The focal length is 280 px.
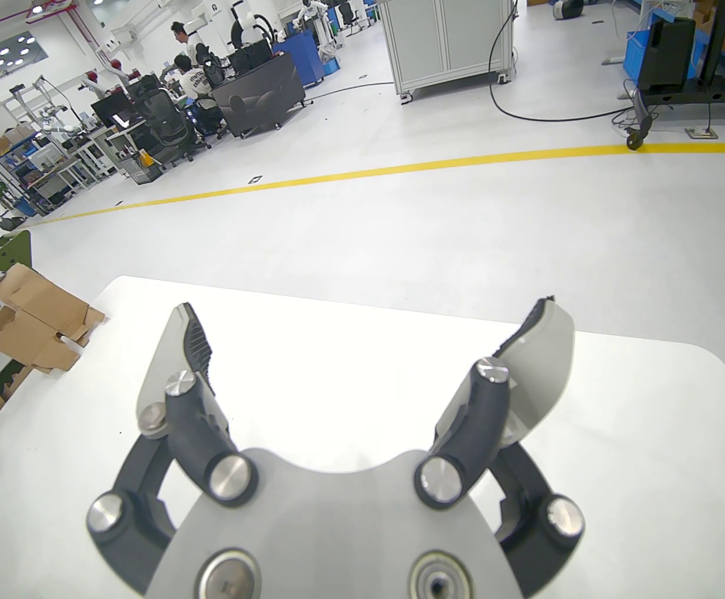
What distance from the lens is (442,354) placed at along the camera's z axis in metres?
0.289

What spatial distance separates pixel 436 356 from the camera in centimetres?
29.0

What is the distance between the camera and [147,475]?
6.7 cm

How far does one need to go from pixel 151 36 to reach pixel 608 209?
691.1 centimetres

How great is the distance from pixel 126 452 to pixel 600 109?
250.2cm

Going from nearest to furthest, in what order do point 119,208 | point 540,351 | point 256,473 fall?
point 256,473
point 540,351
point 119,208

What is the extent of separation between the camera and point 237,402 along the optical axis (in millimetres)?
326

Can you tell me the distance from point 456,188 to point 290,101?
2.620 m

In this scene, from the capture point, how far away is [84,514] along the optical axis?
0.284 meters

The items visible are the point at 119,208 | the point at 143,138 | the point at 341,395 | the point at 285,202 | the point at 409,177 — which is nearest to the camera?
the point at 341,395

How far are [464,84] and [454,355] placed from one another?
3.073 metres

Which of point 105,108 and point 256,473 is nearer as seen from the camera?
point 256,473

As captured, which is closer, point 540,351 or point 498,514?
point 540,351

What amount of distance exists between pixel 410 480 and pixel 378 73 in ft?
14.520

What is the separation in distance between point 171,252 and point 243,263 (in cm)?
81.1

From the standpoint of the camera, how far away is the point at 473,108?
2.028 meters

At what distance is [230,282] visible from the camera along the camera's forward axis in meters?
1.550

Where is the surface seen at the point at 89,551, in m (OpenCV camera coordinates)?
(-0.292, 0.275, 0.258)

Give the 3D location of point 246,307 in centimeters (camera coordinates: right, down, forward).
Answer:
(-18.0, 1.2, 42.0)

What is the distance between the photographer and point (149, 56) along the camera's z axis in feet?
13.905

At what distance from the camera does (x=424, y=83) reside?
2360 mm

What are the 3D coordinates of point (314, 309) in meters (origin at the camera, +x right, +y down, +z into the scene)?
(-0.067, 0.012, 0.378)
